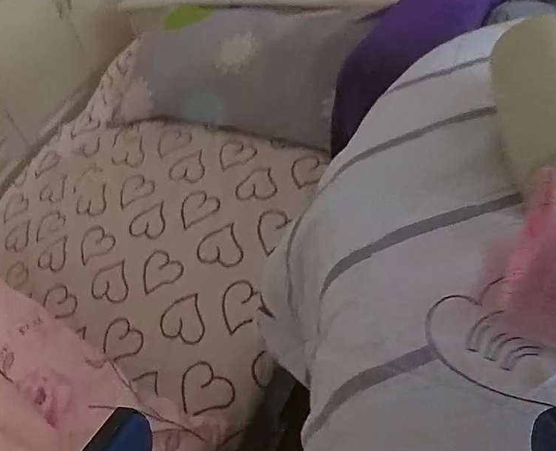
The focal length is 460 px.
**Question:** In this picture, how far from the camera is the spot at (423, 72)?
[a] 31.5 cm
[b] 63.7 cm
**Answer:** [a]

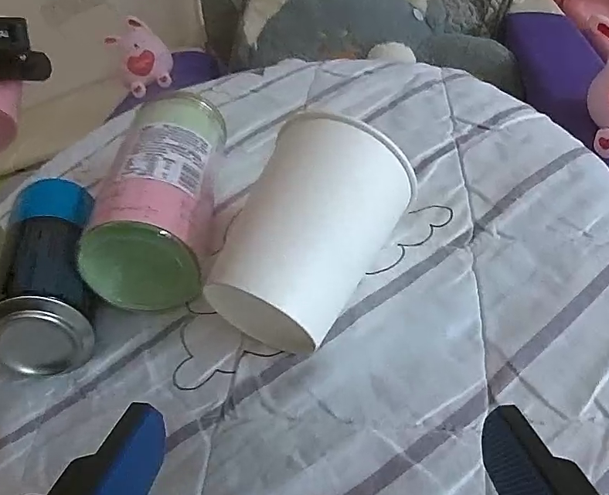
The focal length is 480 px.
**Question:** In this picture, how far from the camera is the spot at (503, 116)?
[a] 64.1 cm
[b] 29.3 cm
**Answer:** [b]

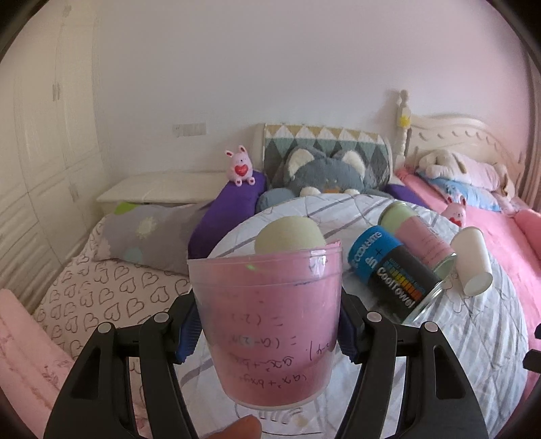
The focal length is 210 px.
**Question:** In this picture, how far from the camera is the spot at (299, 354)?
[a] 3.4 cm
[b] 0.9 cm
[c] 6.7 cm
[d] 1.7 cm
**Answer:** [c]

